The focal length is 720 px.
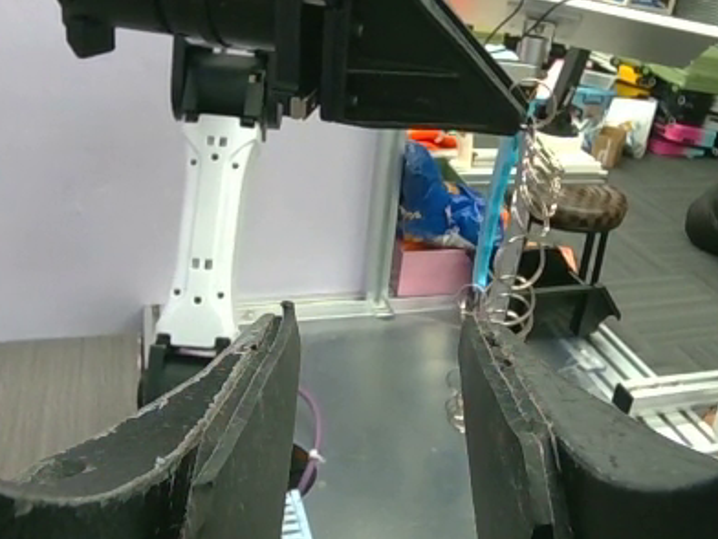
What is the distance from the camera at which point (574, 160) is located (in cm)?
143.6

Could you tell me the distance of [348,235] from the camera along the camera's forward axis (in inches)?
36.58

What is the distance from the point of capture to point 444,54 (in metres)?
0.292

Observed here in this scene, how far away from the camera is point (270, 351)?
4.70 inches

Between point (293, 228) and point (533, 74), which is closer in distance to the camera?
point (293, 228)

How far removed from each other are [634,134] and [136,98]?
440.8 centimetres

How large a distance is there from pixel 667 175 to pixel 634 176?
0.271 metres

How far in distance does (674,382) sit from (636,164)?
13.285 ft

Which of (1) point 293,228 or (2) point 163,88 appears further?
(1) point 293,228

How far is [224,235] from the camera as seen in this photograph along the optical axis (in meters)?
0.583

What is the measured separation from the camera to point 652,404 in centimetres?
78.8

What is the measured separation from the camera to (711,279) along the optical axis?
120.12 inches

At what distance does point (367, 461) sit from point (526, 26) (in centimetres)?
60.6

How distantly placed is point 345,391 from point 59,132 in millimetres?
410

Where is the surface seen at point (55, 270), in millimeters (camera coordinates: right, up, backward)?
(-345, -1, -838)

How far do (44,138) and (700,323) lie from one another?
2536 mm

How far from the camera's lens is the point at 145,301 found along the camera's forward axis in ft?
2.908

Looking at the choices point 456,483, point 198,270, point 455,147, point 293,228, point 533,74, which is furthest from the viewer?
point 455,147

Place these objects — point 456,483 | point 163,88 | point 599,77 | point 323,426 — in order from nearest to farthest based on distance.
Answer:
point 456,483
point 323,426
point 163,88
point 599,77

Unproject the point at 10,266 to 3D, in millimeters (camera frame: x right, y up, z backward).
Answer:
(-389, 4, -822)

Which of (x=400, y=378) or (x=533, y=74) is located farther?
(x=533, y=74)

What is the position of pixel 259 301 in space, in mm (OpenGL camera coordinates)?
(-126, -40, -925)

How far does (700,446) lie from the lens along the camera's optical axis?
75.1 cm
